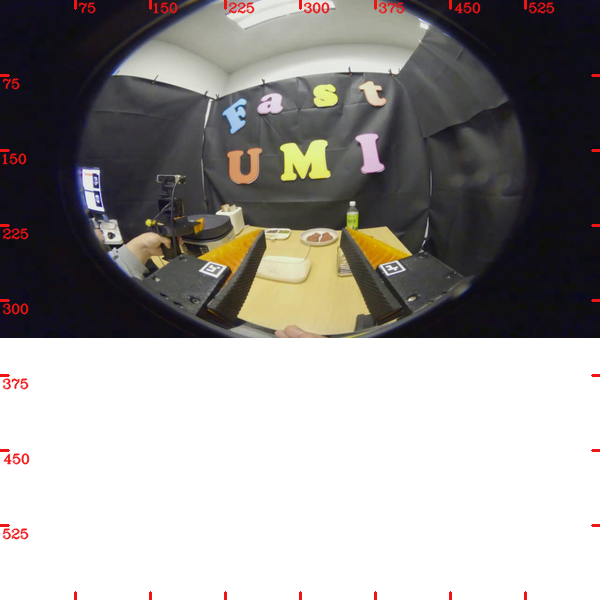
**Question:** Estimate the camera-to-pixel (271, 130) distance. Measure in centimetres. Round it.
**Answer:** Looks like 116 cm.

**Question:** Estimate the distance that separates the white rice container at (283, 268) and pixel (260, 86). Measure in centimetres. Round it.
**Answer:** About 158 cm apart.

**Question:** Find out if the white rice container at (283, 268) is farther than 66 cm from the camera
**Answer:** No

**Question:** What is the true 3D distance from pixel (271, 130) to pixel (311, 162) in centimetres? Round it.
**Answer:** My estimate is 44 cm.

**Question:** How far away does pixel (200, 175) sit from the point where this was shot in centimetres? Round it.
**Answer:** 112 cm from the camera.

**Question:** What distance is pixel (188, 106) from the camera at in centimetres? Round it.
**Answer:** Roughly 99 cm.

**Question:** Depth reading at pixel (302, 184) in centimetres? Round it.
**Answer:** About 108 cm from the camera.

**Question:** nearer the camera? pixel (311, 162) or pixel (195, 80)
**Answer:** Pixel (311, 162), it seems.

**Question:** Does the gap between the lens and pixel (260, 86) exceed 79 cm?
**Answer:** Yes

